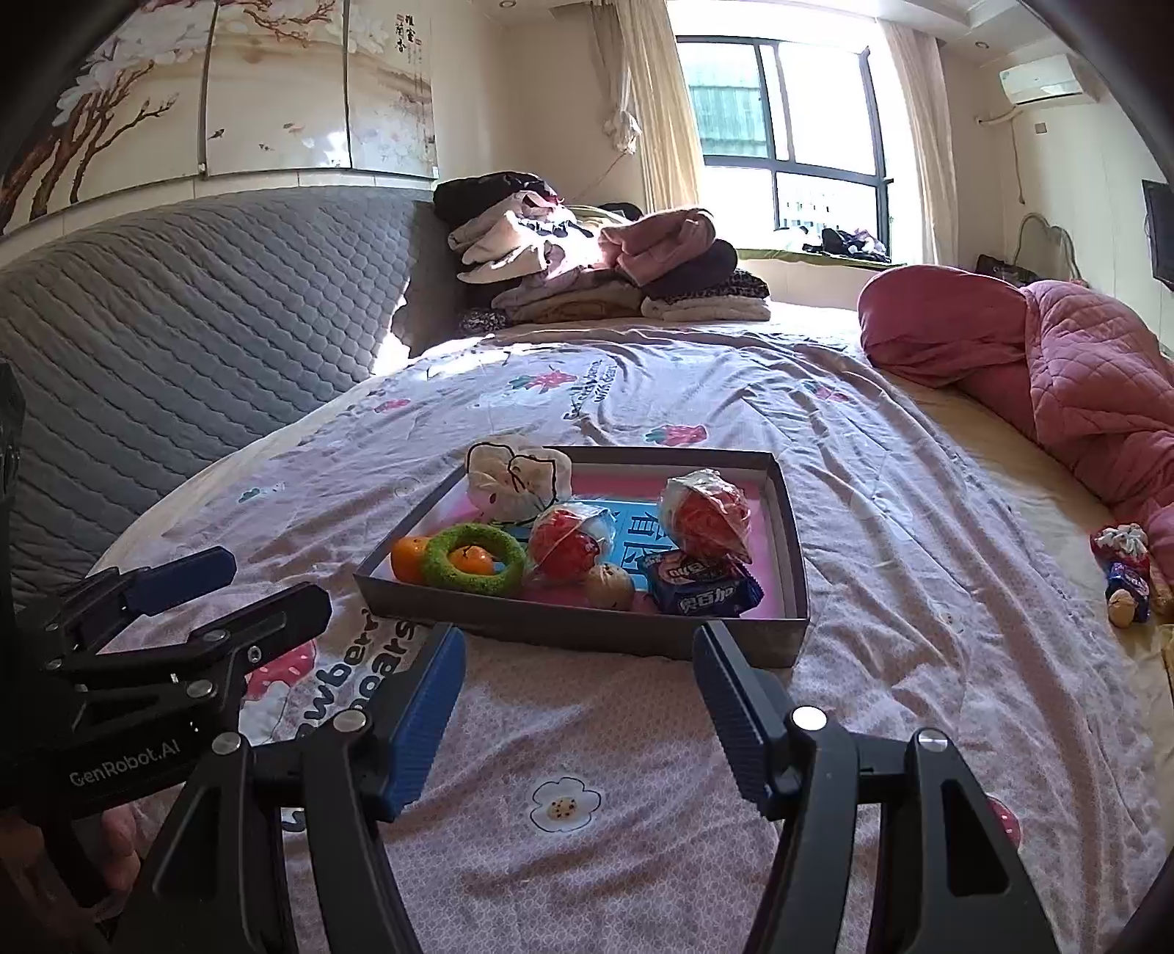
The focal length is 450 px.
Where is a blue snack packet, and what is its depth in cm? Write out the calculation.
Location: (682, 584)
Opposite edges: (647, 579), (761, 589)
Span in pixels = sqrt((761 - 647)^2 + (589 - 579)^2) = 114 px
Actual span: about 7.0 cm
Depth = focal length * actual span / span in pixels = 450 * 7.0 / 114 = 27.6 cm
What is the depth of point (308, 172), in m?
0.898
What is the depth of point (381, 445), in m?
0.584
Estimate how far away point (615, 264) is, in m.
1.252
